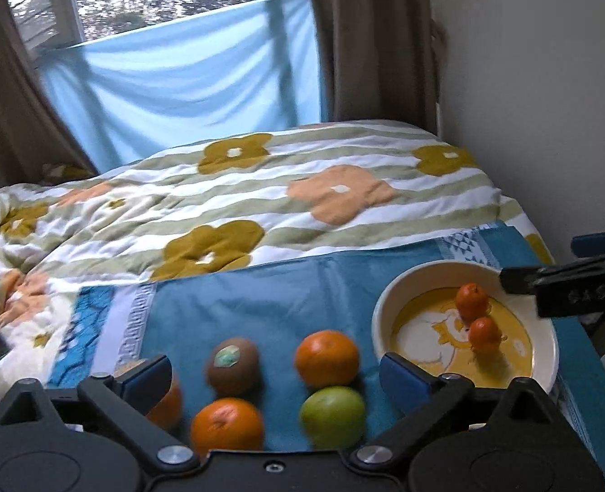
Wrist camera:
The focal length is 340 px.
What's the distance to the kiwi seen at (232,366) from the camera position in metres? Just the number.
0.292
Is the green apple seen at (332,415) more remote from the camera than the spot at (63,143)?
No
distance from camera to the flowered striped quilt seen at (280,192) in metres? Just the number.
0.966
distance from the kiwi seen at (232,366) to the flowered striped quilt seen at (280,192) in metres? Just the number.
0.724
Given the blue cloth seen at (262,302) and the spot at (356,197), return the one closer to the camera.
blue cloth seen at (262,302)
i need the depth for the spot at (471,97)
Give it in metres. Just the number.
1.144
